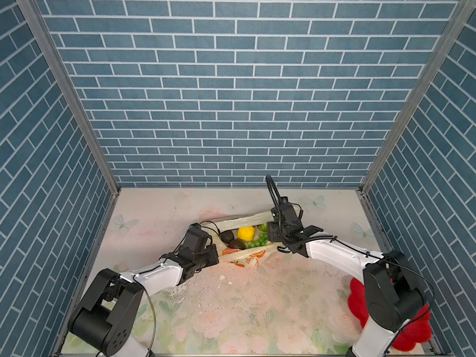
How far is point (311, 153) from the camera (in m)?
1.128
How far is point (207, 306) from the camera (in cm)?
88.1
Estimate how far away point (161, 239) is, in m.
1.090
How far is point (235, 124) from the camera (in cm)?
101.4
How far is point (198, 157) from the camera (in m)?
1.139
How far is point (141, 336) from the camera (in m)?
0.823
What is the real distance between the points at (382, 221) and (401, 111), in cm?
45.5
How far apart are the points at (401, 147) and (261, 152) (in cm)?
54.3
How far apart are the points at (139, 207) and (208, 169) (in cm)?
35.1
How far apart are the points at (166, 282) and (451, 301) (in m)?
0.835
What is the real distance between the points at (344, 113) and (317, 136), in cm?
12.7
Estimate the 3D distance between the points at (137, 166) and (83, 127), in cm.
26.3
